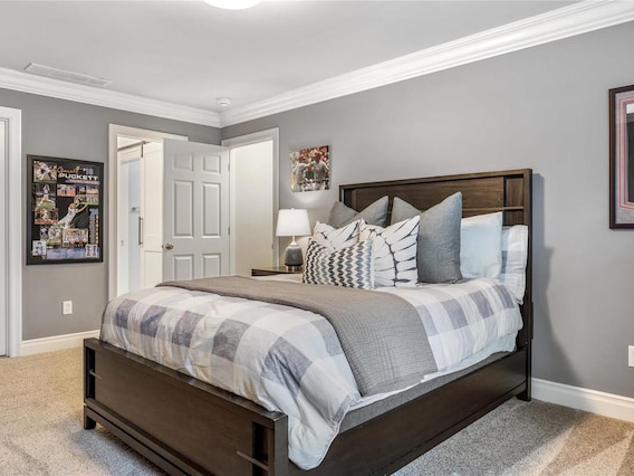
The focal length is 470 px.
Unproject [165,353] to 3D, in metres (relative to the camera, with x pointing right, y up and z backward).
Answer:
(-0.64, -0.49, -2.00)

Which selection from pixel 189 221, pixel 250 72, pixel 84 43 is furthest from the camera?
pixel 189 221

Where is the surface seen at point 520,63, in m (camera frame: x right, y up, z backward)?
(1.28, 1.10, -3.00)

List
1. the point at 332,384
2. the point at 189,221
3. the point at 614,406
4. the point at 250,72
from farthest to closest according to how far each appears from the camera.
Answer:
1. the point at 189,221
2. the point at 250,72
3. the point at 614,406
4. the point at 332,384

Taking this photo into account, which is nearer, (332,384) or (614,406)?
(332,384)

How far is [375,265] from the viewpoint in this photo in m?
2.65

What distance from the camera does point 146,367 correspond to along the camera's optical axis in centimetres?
201

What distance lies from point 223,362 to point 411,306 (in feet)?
2.74

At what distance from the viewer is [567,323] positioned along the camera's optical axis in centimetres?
283

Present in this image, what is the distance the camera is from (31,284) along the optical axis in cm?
393

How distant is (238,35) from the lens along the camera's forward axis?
121 inches

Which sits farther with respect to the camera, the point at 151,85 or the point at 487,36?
the point at 151,85

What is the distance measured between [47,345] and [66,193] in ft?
4.33

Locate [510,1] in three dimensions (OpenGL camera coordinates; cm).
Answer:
(107, 130, -263)

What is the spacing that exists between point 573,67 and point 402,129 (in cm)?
119

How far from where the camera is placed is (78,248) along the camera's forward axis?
13.7 feet

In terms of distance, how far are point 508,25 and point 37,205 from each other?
12.5 feet

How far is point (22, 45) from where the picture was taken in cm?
320

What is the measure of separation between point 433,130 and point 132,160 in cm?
411

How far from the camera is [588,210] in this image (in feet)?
8.95

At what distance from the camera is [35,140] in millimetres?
3919

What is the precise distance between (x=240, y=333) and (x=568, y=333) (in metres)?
2.10

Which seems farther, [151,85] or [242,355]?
[151,85]
